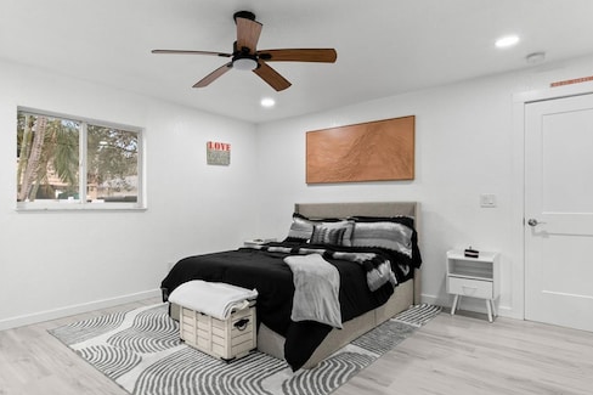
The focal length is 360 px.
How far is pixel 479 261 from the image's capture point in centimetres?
379

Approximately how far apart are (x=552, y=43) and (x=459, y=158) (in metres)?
1.29

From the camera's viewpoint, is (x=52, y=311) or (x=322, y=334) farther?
(x=52, y=311)

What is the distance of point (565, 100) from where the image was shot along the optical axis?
353 cm

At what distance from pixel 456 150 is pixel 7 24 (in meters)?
4.24

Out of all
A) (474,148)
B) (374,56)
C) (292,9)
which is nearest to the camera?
(292,9)

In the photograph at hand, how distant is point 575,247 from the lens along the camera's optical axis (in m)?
3.49

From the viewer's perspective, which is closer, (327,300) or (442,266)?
(327,300)

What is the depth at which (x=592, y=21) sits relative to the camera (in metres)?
2.83

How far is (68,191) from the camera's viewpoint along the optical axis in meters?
3.63

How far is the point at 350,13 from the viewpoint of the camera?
254cm

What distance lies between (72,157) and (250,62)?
2463mm

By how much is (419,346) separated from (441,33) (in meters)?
2.45

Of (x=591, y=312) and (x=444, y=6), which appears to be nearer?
(x=444, y=6)

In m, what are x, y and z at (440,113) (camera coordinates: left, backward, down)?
(-1.58, -4.19, -0.93)

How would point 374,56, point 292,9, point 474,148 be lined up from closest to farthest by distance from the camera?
1. point 292,9
2. point 374,56
3. point 474,148

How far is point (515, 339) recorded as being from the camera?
3.17 metres

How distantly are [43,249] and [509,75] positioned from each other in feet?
16.1

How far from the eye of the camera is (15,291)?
305 cm

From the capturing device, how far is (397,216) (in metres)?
4.22

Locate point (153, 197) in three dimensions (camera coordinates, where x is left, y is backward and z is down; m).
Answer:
(1.76, -4.24, 0.00)

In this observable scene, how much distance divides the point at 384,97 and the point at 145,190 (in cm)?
313

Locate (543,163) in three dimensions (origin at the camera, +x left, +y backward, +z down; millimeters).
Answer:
(-2296, -3624, -318)
